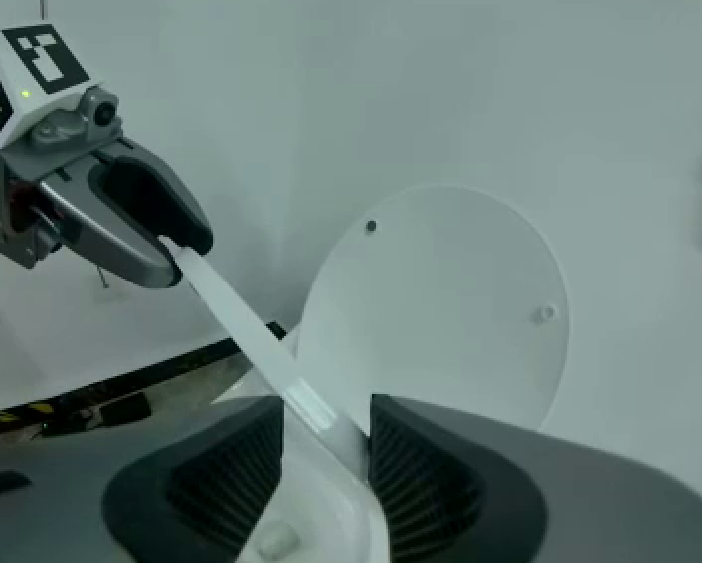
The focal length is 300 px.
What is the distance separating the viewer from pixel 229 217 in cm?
84.9

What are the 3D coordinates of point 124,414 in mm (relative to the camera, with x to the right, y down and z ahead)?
(-670, 416, 729)

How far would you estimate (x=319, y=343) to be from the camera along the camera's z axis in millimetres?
498

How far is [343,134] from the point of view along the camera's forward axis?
77.3 cm

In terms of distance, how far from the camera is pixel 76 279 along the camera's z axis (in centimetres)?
56.0

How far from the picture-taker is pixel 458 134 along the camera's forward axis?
0.579m

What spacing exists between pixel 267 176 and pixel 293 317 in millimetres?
513

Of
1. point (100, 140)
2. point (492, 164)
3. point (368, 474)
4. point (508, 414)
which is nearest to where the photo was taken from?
point (368, 474)

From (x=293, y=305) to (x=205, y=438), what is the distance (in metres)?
1.022

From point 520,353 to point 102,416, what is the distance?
40.91 inches

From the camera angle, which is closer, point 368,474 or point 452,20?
point 368,474

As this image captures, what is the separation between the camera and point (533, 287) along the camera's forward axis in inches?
12.11

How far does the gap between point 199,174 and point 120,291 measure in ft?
1.251

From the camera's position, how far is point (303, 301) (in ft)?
3.394

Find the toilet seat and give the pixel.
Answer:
[251,325]

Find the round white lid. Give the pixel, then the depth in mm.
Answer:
[446, 299], 377 mm

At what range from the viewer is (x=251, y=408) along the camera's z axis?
0.310 feet

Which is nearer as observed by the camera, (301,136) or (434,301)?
(434,301)

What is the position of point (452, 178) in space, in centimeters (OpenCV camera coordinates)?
(22.4, -22.3, 61.4)
